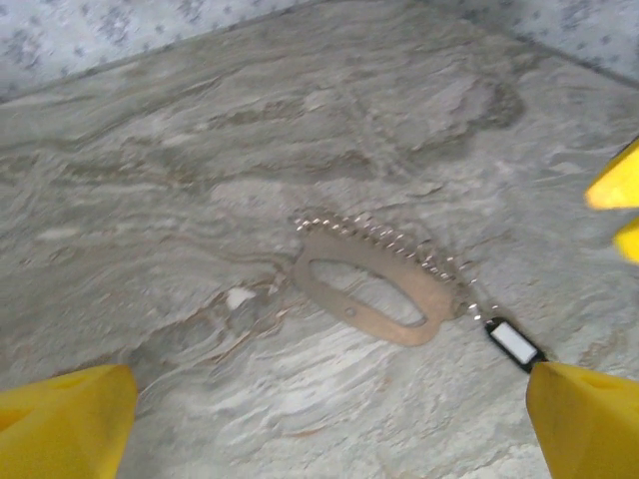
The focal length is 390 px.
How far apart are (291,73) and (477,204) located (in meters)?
0.309

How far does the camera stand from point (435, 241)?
1.132ft

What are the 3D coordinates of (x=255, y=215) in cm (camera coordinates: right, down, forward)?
(-6.4, -2.3, 36.1)

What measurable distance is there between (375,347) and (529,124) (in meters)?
0.348

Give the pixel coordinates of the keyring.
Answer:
(369, 284)

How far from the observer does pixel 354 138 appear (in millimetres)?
437

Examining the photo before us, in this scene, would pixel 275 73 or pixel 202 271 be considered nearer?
pixel 202 271

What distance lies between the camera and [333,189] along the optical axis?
1.262ft

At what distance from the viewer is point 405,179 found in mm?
396

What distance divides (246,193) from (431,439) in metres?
0.260

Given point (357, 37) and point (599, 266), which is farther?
point (357, 37)

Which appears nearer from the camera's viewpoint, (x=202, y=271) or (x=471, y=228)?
(x=202, y=271)

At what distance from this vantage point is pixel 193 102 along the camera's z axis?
0.476 m

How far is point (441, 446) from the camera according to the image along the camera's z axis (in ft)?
0.793

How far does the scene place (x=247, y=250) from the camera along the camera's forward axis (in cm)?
33.4

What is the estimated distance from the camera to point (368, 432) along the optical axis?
0.807 ft

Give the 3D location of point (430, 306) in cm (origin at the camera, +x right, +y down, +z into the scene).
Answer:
(8.3, 5.2, 30.4)

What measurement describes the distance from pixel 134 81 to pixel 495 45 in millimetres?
525
